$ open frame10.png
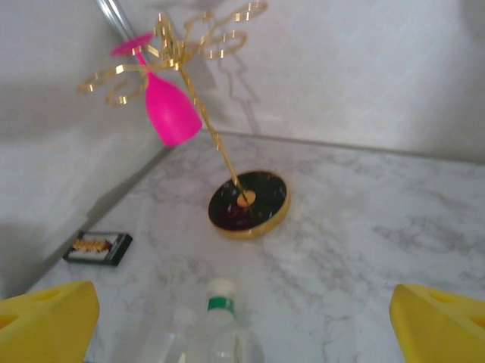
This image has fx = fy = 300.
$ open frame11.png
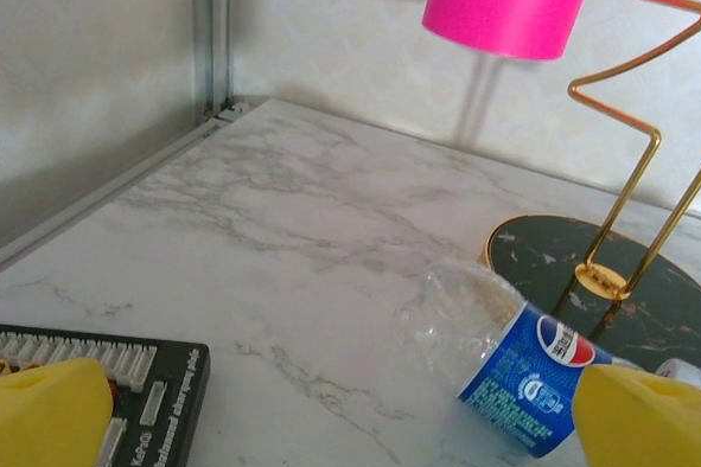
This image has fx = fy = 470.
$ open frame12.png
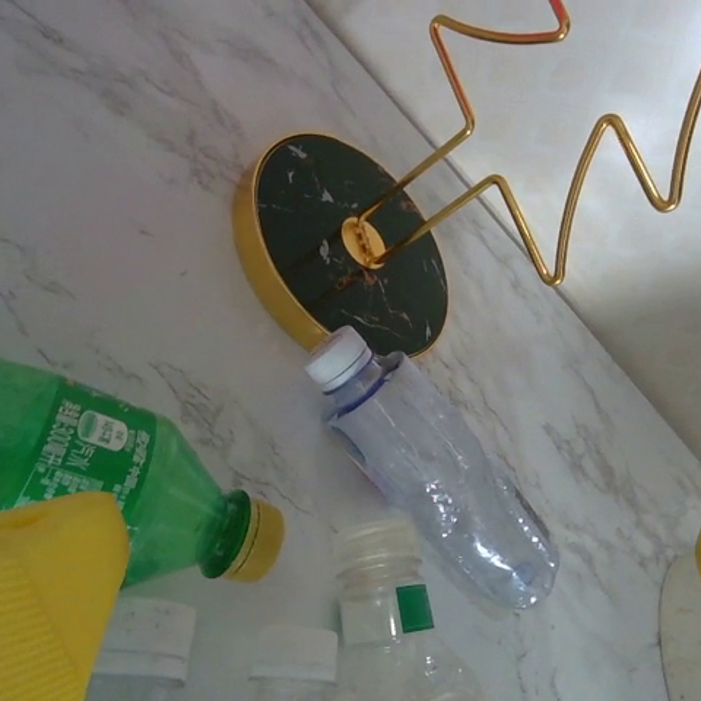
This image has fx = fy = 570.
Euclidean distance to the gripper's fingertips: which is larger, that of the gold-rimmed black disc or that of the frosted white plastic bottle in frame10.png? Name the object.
The gold-rimmed black disc
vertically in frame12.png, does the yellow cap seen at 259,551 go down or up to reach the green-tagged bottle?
Up
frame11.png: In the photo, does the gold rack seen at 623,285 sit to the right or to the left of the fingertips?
Right
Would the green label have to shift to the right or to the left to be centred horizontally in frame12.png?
Right
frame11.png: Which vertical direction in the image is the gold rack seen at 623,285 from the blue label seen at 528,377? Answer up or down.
Up
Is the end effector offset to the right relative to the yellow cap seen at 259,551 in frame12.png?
Yep
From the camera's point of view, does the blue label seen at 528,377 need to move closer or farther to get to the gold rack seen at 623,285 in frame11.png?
Farther
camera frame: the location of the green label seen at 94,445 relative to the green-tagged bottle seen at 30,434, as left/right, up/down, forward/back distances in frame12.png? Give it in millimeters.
11 mm to the right, 4 mm down, 9 mm forward
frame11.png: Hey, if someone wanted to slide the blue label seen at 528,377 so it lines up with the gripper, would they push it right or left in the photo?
Left
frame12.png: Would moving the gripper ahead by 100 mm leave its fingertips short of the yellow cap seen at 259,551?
Nope
